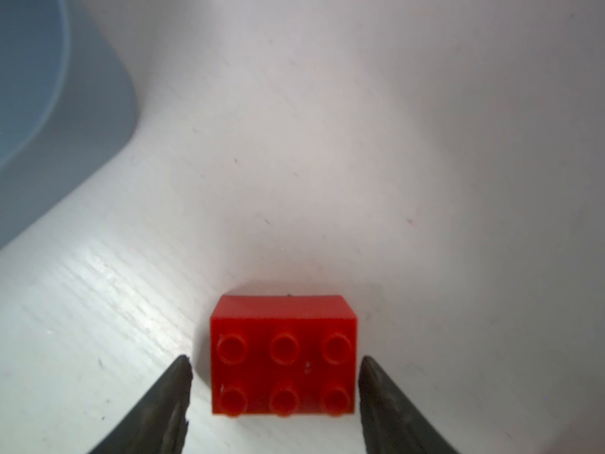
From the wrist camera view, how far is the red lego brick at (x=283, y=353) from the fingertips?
2.2 centimetres
